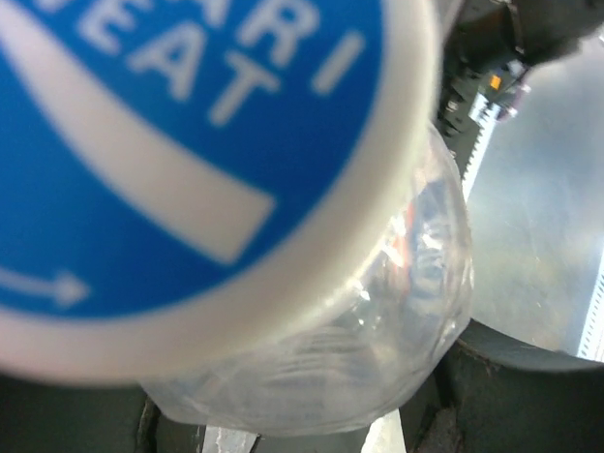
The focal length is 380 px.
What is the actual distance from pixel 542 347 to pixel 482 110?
34.4 cm

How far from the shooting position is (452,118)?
43.3 centimetres

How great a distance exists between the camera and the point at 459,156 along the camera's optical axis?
0.448 meters

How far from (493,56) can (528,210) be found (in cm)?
22.1

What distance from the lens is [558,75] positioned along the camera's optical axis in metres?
0.554

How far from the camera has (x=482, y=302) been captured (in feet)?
1.537

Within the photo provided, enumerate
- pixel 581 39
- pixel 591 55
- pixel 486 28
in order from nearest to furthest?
pixel 581 39, pixel 486 28, pixel 591 55

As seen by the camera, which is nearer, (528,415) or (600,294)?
(528,415)

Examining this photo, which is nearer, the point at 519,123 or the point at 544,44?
the point at 544,44

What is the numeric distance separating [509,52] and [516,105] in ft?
0.432

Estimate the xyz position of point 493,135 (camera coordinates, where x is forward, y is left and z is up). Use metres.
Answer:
(0.481, -0.247, 0.117)

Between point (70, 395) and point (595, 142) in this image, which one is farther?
point (595, 142)

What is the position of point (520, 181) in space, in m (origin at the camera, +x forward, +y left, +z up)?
(0.507, -0.297, 0.061)

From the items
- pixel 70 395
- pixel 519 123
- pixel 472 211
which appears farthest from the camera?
pixel 519 123

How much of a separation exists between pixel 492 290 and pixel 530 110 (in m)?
0.260

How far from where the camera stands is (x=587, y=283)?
59.0 cm

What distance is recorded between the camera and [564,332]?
0.558m

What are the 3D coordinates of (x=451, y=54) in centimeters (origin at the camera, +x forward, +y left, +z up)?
(43.4, -17.4, 20.0)

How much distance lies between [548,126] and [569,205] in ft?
0.418

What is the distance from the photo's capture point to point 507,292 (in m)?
0.492

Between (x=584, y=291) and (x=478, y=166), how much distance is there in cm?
31.1

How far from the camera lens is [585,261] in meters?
0.587

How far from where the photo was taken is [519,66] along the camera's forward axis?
481 millimetres
